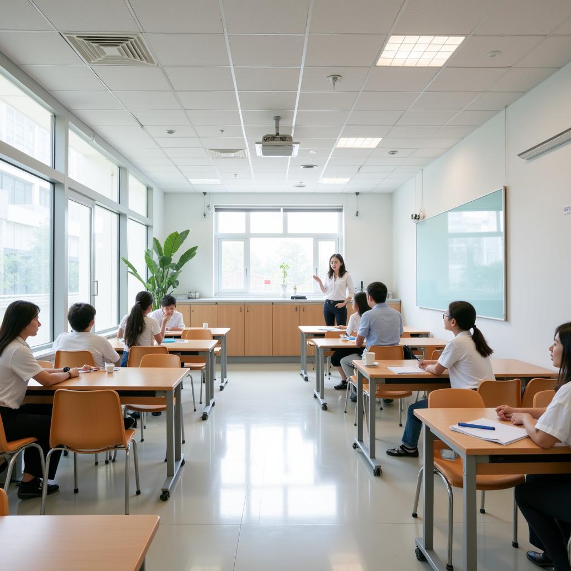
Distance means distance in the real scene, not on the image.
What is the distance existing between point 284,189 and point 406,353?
5337 millimetres

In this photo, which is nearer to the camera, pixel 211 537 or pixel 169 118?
pixel 211 537

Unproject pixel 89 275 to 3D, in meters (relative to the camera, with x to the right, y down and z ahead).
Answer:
(-2.57, -0.13, 5.82)

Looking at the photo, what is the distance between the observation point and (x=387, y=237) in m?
9.23

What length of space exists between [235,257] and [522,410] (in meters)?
7.54

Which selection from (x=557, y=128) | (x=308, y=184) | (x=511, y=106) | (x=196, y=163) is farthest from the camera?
(x=308, y=184)

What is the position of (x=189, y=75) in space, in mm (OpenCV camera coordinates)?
(-870, -1910, 4043)

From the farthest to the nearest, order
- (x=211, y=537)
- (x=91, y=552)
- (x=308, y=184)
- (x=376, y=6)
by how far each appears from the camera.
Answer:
1. (x=308, y=184)
2. (x=376, y=6)
3. (x=211, y=537)
4. (x=91, y=552)

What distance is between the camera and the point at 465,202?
5727 millimetres

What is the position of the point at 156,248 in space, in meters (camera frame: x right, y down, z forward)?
(-2.17, -0.62, 7.52)

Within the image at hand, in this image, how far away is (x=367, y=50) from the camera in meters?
3.61

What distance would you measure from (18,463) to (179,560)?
1676mm

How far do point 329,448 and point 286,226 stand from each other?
6.08 m

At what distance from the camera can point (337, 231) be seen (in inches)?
372

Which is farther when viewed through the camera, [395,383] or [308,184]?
[308,184]

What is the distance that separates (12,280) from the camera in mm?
4156

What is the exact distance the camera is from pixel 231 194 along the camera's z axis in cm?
921

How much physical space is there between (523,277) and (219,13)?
3.63 meters

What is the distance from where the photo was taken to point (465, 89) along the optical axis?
14.2 feet

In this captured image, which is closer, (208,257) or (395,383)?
(395,383)

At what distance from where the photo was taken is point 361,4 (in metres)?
3.01

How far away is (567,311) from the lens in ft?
12.5

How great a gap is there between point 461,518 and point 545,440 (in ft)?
3.73
